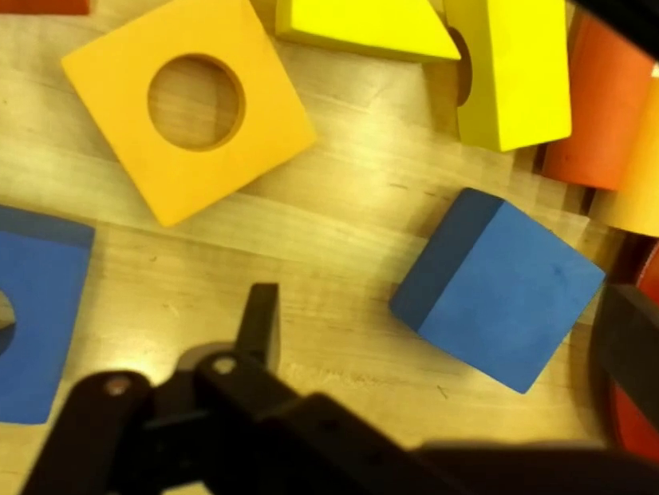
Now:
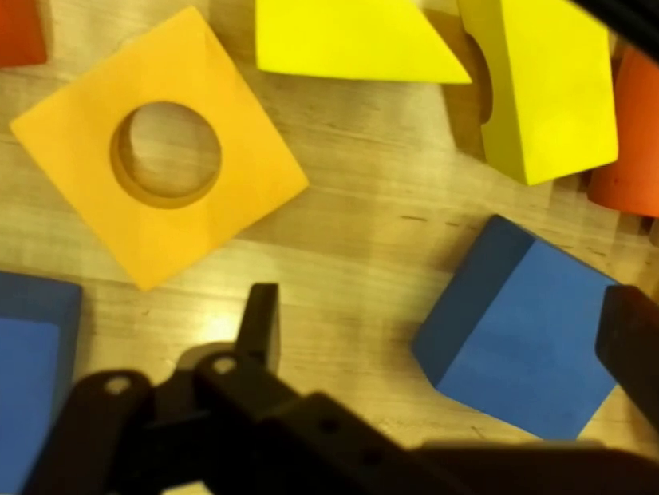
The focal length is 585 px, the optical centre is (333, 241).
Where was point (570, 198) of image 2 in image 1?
[526, 178]
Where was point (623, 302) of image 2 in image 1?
on the gripper
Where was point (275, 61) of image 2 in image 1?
[307, 23]
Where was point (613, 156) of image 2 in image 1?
[568, 132]
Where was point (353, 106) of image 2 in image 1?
[354, 82]
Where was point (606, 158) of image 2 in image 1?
[563, 133]
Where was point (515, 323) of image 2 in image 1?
[487, 275]
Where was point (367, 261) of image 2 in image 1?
[356, 223]
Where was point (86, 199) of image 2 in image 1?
[122, 135]
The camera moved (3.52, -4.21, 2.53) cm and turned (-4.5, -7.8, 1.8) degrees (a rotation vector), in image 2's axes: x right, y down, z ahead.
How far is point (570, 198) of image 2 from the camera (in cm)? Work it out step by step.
Same point in image 1: (526, 178)
Lens distortion: small
With the camera's turn undone = (526, 178) rotated by (4.5, 7.8, -1.8) degrees = (619, 118)
Parallax in y = 118 - 198 = -80 px
Pixels from centre = 118 - 241 = -123 px
Depth = (focal length * move down - pixels from centre * move ahead) / parallax = (585 * (-4.21) - (-123) * 2.53) / (-80) = (-2462.85 - (-311.19)) / (-80) = -2151.66 / (-80) = 26.9 cm
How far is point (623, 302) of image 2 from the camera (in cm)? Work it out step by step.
Same point in image 1: it moves with the camera, so can't triangulate
Estimated depth ≈ 14.7 cm
